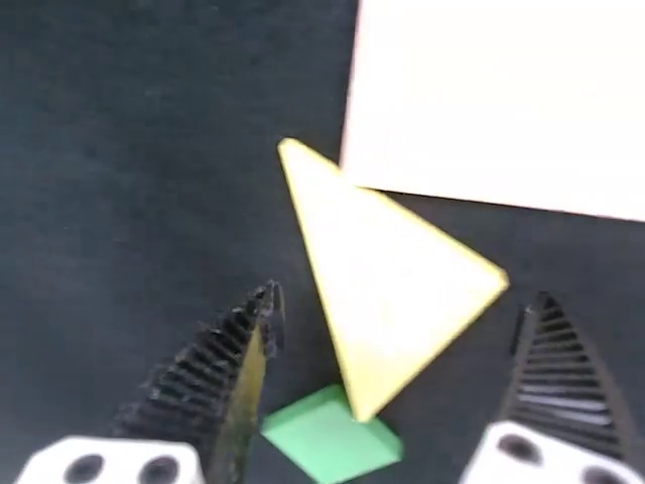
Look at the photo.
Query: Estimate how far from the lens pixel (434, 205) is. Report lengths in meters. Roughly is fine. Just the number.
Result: 0.13
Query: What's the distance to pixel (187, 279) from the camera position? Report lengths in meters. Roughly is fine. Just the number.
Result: 0.15
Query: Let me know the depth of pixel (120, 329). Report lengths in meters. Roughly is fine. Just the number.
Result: 0.17
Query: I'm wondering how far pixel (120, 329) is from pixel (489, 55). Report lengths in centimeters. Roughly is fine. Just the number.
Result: 15
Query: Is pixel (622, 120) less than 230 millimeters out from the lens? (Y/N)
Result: Y
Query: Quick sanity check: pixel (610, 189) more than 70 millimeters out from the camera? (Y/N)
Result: Y
